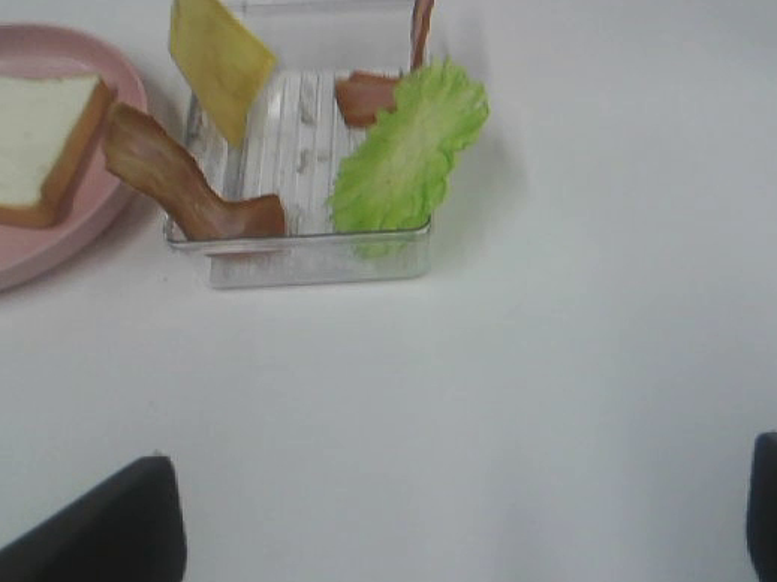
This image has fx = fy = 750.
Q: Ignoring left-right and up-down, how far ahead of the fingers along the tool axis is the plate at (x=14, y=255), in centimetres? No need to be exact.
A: ~30 cm.
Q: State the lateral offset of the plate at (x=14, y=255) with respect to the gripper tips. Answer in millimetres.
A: Left by 234 mm.
